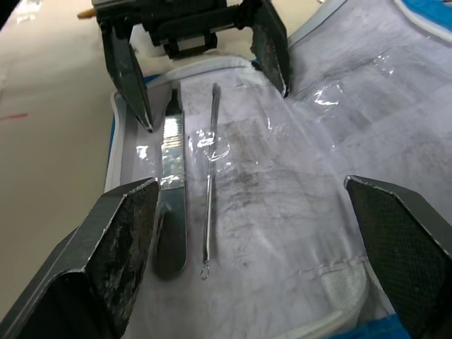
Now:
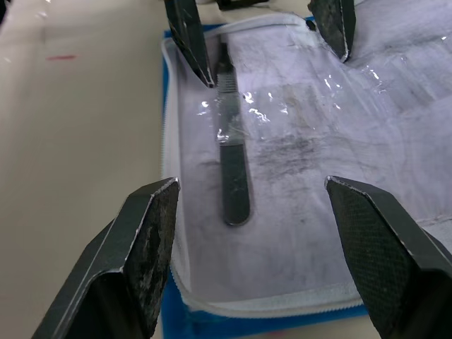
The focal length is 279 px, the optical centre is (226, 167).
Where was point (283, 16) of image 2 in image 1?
[230, 59]
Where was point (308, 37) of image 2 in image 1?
[255, 77]
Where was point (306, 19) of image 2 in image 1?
[252, 61]
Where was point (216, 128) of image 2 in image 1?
[158, 172]
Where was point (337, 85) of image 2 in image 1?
[286, 120]
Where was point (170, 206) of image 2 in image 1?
on the gripper
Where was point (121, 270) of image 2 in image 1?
on the gripper
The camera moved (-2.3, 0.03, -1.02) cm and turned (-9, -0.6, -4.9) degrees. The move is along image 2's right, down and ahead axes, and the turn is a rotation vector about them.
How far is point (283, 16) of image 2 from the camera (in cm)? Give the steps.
Match in image 1: (230, 59)
Lens distortion: small
With the camera's turn undone = (230, 59) rotated by (9, 0.6, 4.9) degrees = (245, 6)
Disparity in x = 245 - 283 = -38 px
Pixels from centre = 245 - 226 = 19 px
Depth = (focal length * move right - pixels from centre * move ahead) / disparity = (279 * (-2.3) - 19 * (-1.02)) / (-38) = (-641.7 - (-19.38)) / (-38) = -622.32 / (-38) = 16.4 cm
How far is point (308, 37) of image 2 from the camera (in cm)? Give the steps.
Match in image 1: (255, 77)
Lens distortion: small
With the camera's turn undone = (255, 77) rotated by (9, 0.6, 4.9) degrees = (270, 29)
Disparity in x = 270 - 308 = -38 px
Pixels from centre = 270 - 226 = 44 px
Depth = (focal length * move right - pixels from centre * move ahead) / disparity = (279 * (-2.3) - 44 * (-1.02)) / (-38) = (-641.7 - (-44.88)) / (-38) = -596.82 / (-38) = 15.7 cm
